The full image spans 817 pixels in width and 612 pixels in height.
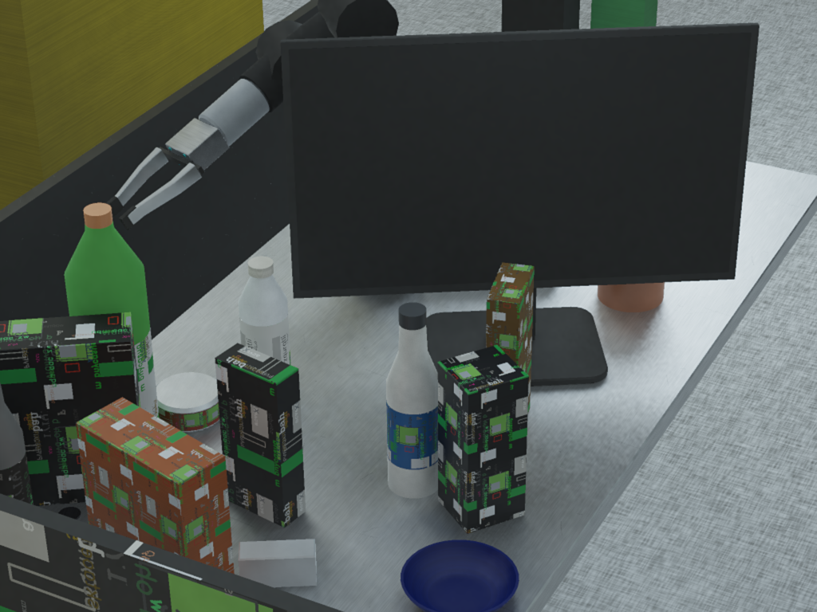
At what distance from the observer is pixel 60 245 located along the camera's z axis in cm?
247.6

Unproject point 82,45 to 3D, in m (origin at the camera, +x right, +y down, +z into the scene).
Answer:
(-0.571, -0.458, 3.207)

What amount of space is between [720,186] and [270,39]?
625 mm

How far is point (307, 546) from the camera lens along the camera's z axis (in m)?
1.919

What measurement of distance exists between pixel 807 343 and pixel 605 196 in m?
1.378

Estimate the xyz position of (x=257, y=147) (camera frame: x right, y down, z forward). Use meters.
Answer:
(-0.239, -0.252, 2.893)

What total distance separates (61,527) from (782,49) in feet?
11.096

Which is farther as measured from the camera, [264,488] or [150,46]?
[150,46]

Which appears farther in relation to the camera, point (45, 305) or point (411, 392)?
point (45, 305)

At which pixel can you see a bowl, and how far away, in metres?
(459,577), 1.931 metres

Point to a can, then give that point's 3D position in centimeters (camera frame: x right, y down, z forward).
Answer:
(188, 401), at (-26.0, 11.3, 216.2)

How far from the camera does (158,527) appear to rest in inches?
70.67

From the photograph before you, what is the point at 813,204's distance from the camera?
264.6 centimetres

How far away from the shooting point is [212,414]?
216.6 cm

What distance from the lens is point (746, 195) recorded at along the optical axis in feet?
8.733

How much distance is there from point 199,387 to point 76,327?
24.9cm

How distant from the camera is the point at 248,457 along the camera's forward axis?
199.4 centimetres

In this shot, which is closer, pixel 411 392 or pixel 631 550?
pixel 411 392

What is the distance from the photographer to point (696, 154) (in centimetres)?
218.1
